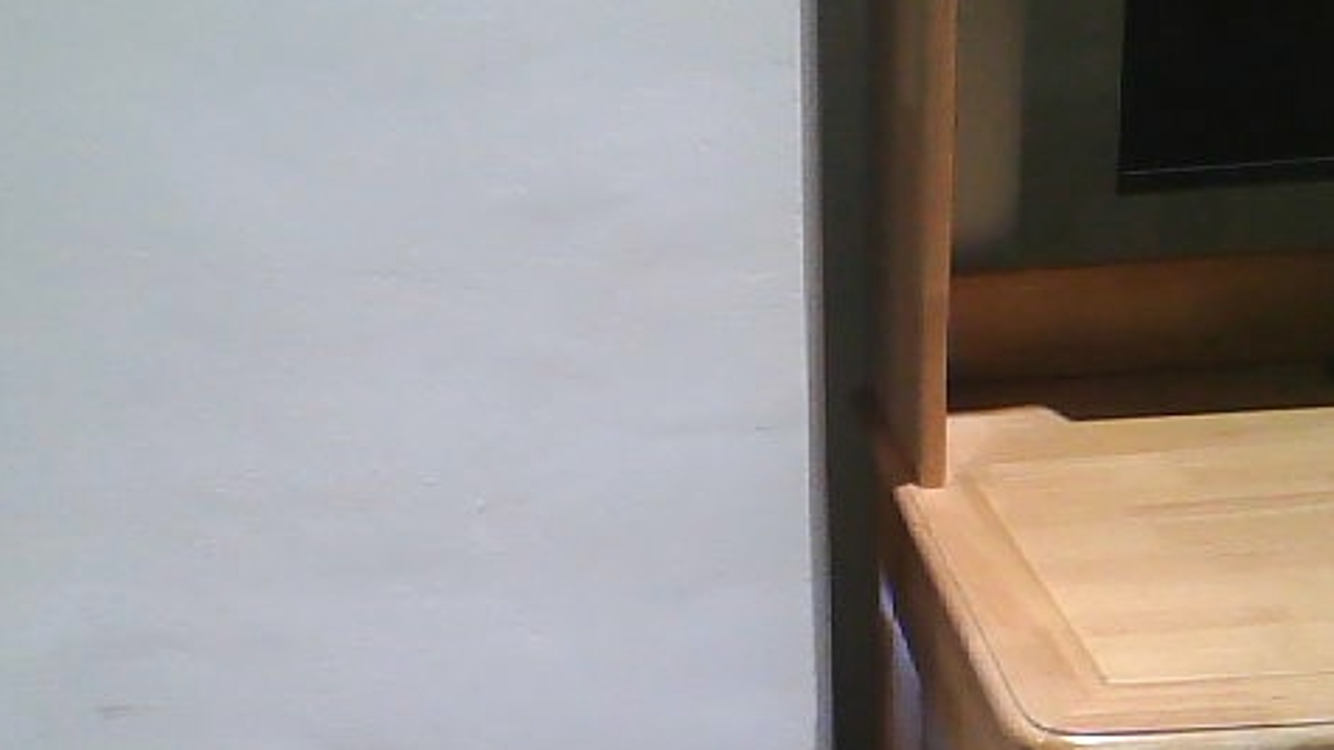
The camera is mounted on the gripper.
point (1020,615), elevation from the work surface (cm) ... 0.0
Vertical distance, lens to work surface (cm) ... 29.6
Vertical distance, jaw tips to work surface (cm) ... 22.1
